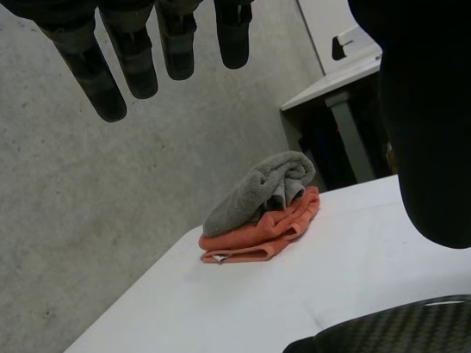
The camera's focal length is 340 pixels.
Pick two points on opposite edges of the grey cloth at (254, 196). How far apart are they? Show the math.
Real size ≈ 25.5 cm
Endpoints: (203, 231), (309, 160)
Size in the image = √((309 − 203)² + (231 − 160)²) = 128 px
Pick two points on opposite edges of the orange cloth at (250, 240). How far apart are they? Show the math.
Real size ≈ 24.7 cm
Endpoints: (205, 261), (317, 210)
Size in the image = √((317 − 205)² + (261 − 210)²) = 123 px
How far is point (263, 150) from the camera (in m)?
1.491
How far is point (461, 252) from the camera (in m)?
0.399
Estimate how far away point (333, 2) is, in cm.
225.4
